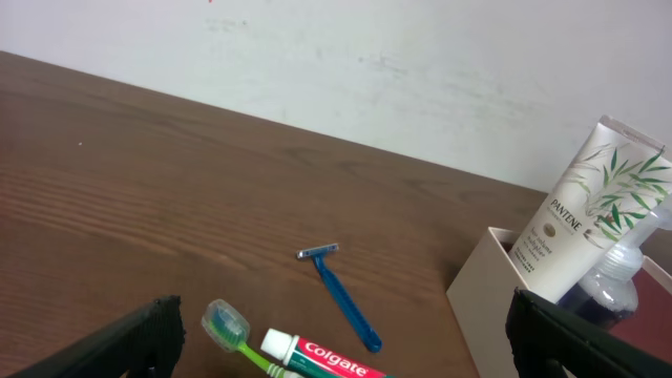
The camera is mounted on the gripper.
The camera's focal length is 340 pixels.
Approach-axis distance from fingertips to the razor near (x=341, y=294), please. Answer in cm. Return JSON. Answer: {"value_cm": 16.9}
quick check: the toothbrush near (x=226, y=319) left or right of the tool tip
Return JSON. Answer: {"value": "left"}
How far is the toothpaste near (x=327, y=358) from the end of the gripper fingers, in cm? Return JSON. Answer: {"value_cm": 17.4}
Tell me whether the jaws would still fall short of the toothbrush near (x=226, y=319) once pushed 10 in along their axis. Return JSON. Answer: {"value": false}
